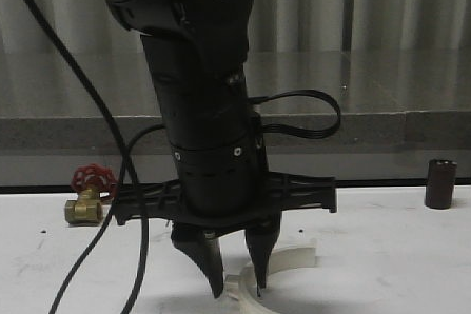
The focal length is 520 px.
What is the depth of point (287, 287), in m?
0.450
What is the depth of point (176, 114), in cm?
30.9
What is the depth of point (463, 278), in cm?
46.0
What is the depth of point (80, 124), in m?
0.620
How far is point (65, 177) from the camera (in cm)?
66.0
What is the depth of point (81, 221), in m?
0.560
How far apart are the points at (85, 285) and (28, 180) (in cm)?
27.6
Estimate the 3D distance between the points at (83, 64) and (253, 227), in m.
1.034
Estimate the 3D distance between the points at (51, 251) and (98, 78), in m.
0.856
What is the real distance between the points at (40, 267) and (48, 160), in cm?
21.7
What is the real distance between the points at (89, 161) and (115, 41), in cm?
76.4
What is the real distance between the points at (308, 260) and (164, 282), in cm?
13.0
